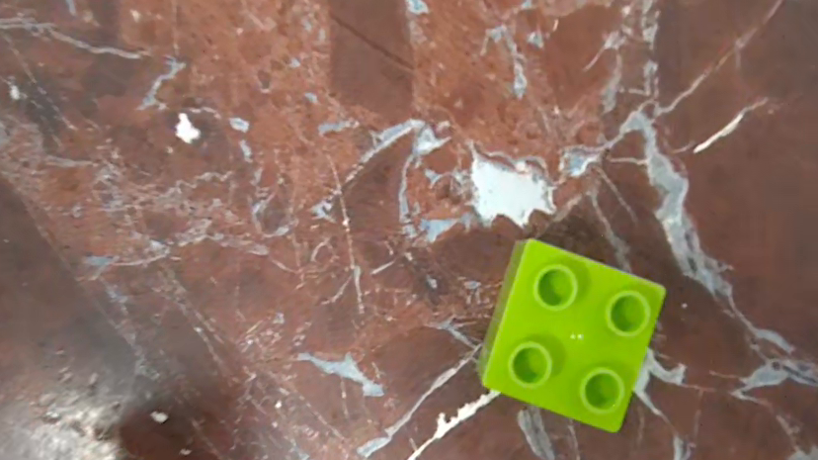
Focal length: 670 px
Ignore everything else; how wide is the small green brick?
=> approx. 34 mm
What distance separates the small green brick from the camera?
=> approx. 143 mm
